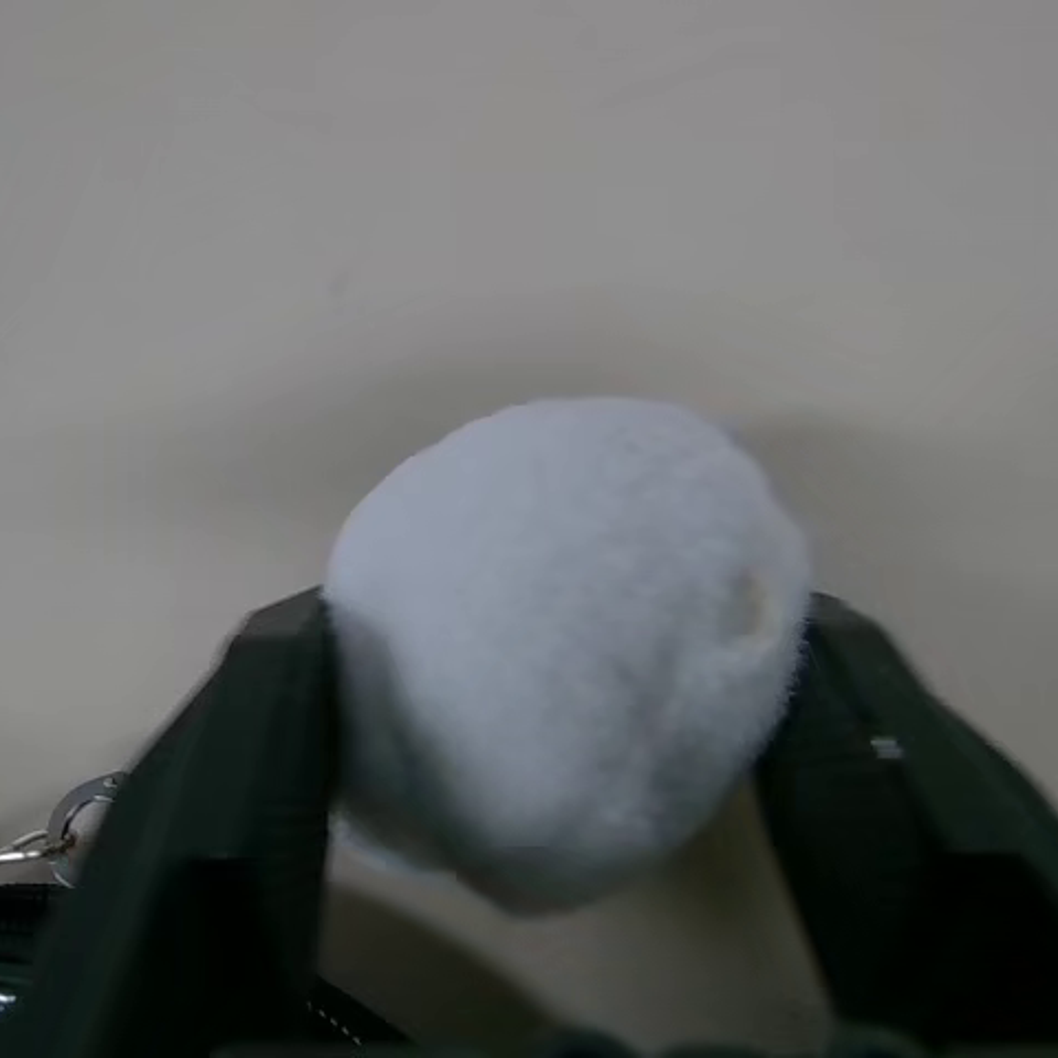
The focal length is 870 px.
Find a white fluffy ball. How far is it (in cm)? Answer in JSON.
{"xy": [556, 629], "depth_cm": 7.2}
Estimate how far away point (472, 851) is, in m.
0.073
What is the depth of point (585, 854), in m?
0.072
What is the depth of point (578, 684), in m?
0.071
